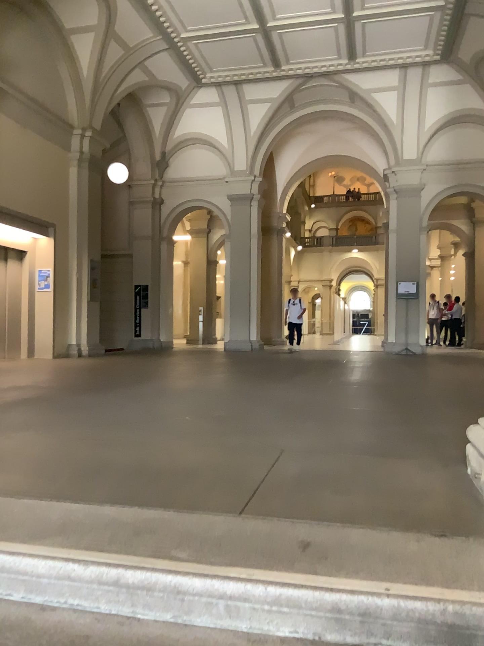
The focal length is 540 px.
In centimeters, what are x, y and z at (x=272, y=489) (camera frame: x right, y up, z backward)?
(12, -68, -212)

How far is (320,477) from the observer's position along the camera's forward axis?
2305mm

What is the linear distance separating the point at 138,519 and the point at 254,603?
1.76 feet

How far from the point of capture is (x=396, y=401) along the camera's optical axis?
4445mm

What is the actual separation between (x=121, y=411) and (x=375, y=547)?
276 cm

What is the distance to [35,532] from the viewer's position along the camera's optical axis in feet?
5.43

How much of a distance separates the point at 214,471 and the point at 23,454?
39.8 inches

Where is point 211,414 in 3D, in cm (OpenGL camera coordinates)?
(-21, -71, -392)

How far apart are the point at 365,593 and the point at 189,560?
48cm

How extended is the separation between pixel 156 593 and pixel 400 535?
76cm

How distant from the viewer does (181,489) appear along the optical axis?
210cm

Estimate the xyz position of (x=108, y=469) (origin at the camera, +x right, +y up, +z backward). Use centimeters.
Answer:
(-59, -68, -238)

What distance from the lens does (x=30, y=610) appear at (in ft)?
4.86

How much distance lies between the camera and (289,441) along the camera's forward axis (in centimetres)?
299

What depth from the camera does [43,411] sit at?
13.2ft

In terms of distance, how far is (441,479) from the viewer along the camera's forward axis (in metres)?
2.26

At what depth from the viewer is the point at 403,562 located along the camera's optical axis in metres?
1.49
